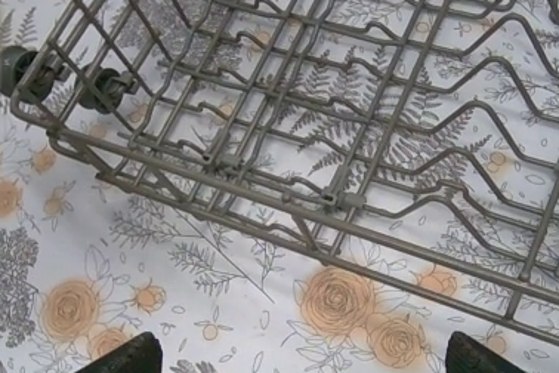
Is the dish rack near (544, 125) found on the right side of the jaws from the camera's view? yes
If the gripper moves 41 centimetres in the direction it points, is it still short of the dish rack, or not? no
